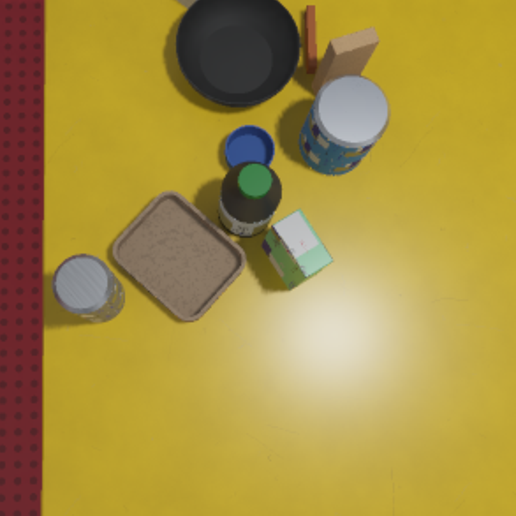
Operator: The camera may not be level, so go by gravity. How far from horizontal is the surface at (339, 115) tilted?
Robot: 0°
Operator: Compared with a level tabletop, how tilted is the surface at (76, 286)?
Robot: 0°
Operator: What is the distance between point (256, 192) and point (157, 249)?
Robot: 16.2 centimetres
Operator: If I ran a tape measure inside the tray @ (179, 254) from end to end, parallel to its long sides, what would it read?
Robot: 11.0 centimetres
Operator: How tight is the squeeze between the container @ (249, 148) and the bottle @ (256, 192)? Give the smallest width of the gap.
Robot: 0.6 centimetres
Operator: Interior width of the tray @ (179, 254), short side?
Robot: 8.9 centimetres
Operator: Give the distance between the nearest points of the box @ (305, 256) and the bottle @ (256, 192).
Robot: 1.1 centimetres
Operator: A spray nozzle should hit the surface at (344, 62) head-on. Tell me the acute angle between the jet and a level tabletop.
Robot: 0°
